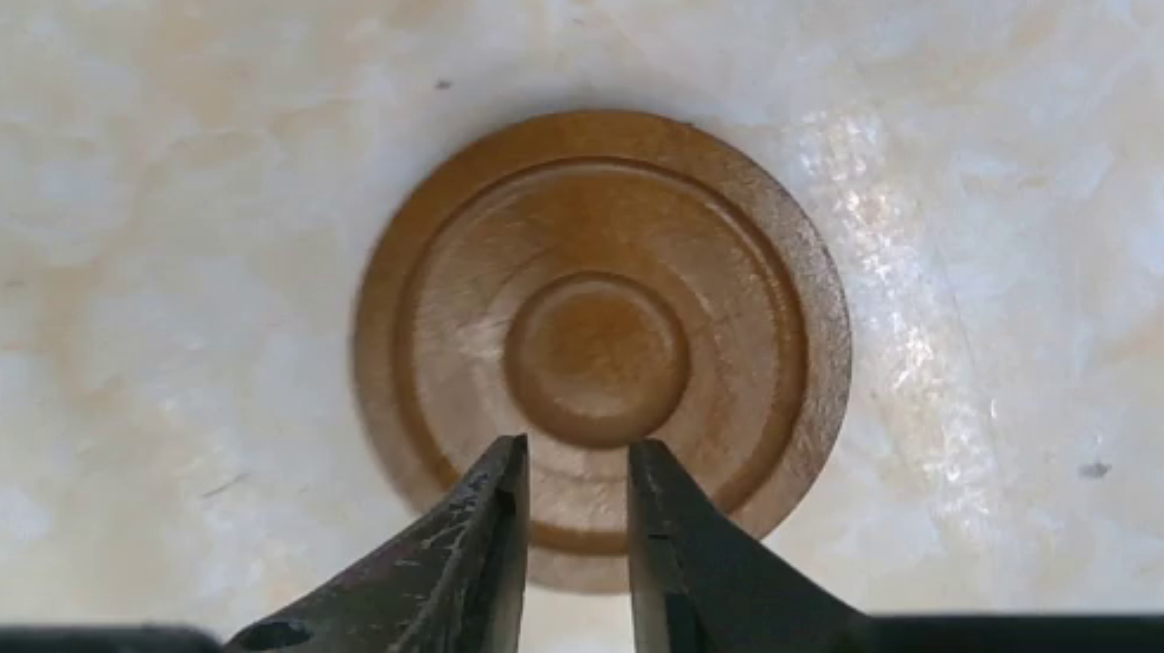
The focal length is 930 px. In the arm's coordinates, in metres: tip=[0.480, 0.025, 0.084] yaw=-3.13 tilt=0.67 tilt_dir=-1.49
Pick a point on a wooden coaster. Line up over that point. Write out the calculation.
Wooden coaster: at (597, 282)
Spot straight below the gripper: (595, 359)
Gap right in the picture ≈ 0.000 m
Gap up in the picture ≈ 0.018 m
Picture right, in the arm's axes = (cos(yaw), sin(yaw)) = (cos(-3.13), sin(-3.13)) = (-1.000, -0.012)
Picture up, in the arm's axes = (-sin(yaw), cos(yaw)) = (0.012, -1.000)
Move = gap right × picture right + gap up × picture up = 0.000 × (-1.000, -0.012) + 0.018 × (0.012, -1.000) = (0.000, -0.018) m
New position = tip + move = (0.480, 0.025) + (0.000, -0.018) = (0.480, 0.007) m
Length of the move = √(0.000² + (-0.018)²) = 0.018 m
Lined up before the move (within 0.02 m)? 0.018 < 0.02, so yes
